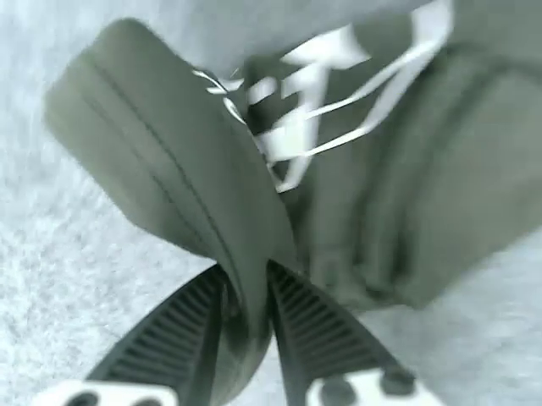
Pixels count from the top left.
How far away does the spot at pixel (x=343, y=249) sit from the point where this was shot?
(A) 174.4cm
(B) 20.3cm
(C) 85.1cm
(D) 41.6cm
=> B
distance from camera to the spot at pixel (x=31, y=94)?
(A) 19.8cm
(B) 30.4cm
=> A
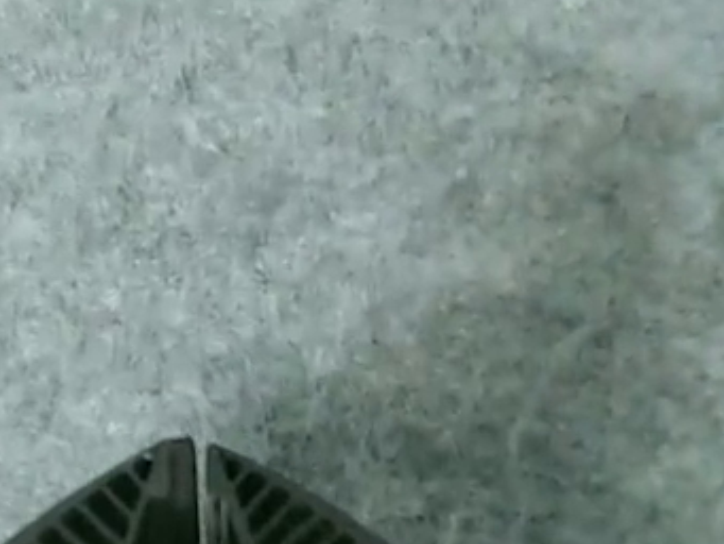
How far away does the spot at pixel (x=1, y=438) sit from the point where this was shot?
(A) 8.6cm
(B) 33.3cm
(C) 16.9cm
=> C
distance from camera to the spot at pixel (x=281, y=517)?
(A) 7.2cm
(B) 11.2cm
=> B
